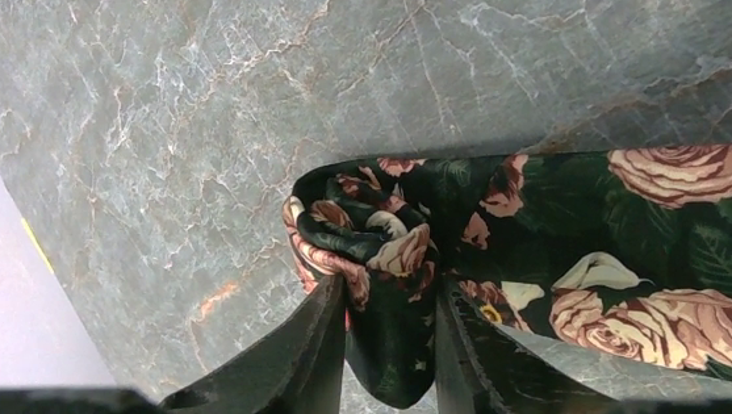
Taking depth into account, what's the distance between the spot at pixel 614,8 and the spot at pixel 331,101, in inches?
Roughly 3.2 in in a straight line.

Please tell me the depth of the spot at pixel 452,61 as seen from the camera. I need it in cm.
Looks like 12.8 cm.

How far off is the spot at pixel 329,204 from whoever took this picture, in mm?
Roughly 144 mm from the viewpoint.

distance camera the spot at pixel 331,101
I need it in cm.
The spot at pixel 331,101 sits about 16.1 cm away.

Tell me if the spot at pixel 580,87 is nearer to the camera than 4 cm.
no

